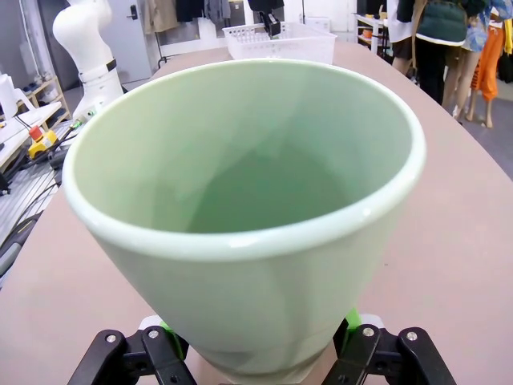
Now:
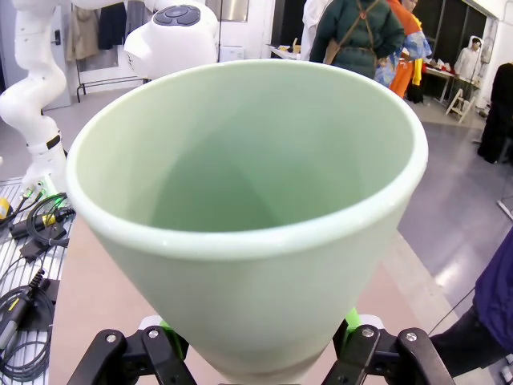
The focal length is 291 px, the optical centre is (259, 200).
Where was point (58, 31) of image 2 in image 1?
[133, 6]
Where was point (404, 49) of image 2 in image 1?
[493, 8]
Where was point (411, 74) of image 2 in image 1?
[502, 41]
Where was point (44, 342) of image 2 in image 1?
hidden
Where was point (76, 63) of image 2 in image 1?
[156, 37]
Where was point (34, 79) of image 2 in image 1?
[86, 3]
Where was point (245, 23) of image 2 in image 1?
out of view
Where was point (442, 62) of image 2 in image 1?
out of view
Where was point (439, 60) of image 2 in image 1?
out of view
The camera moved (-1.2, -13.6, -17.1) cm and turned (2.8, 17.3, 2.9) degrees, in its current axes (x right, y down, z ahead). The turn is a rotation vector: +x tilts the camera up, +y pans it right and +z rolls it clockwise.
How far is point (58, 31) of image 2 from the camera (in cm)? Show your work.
Same point in image 1: (133, 6)
Lens distortion: too large to triangulate
Depth by eye ~ 247.5 cm
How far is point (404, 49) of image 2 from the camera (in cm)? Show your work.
Same point in image 1: (493, 8)
Lens distortion: too large to triangulate
Depth by eye ~ 175.3 cm
